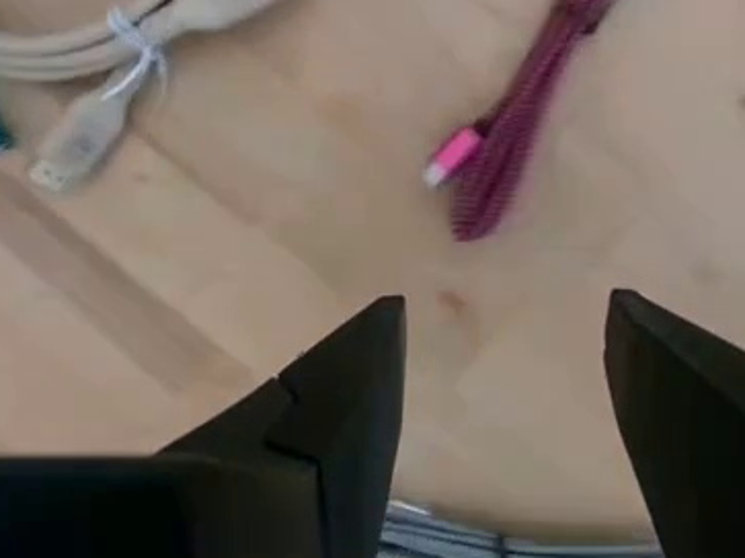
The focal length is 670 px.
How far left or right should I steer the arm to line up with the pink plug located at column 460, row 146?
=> Looks like 3 millimeters to the left.
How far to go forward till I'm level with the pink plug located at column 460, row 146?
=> Roughly 132 millimeters ahead of the tips.
